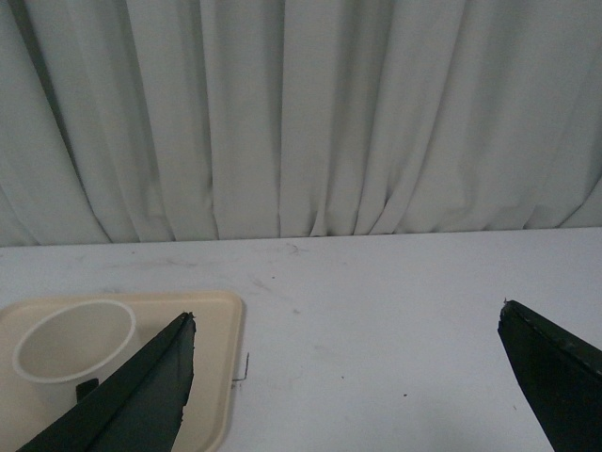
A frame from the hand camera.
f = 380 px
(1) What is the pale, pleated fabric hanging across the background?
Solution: It is a light grey curtain.
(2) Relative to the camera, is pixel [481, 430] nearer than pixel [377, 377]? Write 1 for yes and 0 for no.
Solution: 1
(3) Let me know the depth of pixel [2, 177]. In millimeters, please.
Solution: 517 millimeters
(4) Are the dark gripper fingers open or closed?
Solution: The gripper fingers are open, spread wide apart.
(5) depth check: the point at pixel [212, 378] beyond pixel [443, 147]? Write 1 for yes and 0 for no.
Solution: 0
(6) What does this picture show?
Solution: A white cup-like container sits on a beige tray at the left of a pale, marked tabletop, with light grey curtains behind and two dark gripper fingers in the foreground.
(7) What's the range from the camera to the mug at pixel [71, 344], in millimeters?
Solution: 369 millimeters
